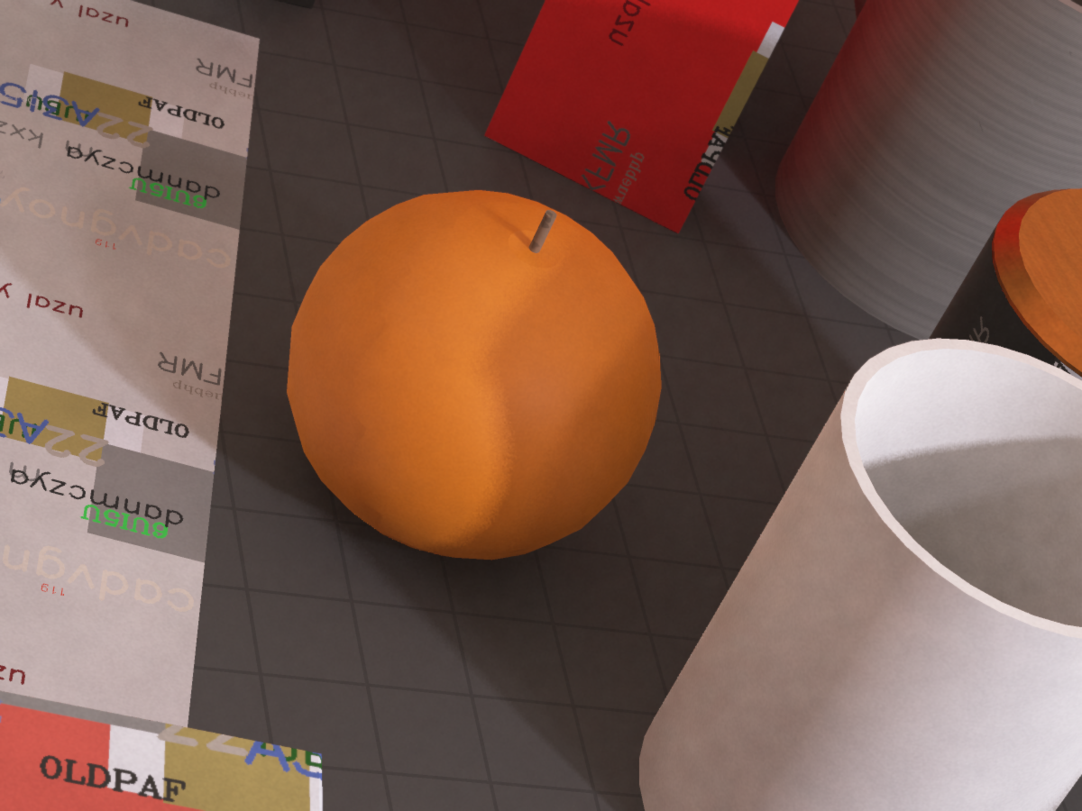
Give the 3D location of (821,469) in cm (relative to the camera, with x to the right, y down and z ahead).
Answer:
(5.5, 1.3, 63.6)

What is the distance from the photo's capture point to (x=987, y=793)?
0.64 metres

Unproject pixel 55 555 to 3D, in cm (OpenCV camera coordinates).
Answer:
(-10.2, 3.2, 68.1)

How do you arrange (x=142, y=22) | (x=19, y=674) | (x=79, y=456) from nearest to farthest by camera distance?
(x=19, y=674), (x=79, y=456), (x=142, y=22)

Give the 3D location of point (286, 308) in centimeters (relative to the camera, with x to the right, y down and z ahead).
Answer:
(-6.0, -2.3, 76.7)

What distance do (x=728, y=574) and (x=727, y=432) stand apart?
50 millimetres

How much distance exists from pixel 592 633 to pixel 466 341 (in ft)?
0.28

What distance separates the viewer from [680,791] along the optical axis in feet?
2.22

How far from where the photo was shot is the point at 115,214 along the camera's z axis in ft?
2.52

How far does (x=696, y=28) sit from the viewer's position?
808 millimetres

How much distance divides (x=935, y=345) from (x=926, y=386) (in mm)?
11

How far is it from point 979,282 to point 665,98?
0.15 meters

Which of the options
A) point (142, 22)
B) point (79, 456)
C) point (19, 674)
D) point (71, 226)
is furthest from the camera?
point (142, 22)

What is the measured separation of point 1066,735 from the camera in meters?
0.63

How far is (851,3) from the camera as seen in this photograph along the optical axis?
3.151 ft

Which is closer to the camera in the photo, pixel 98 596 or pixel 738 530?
pixel 98 596

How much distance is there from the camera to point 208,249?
772 mm

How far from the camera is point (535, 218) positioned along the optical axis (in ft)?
2.30

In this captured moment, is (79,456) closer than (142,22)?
Yes

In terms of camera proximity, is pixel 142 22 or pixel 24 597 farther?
pixel 142 22

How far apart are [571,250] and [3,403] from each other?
12.9 centimetres

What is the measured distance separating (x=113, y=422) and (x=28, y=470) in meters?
0.03

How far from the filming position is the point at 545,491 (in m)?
0.68
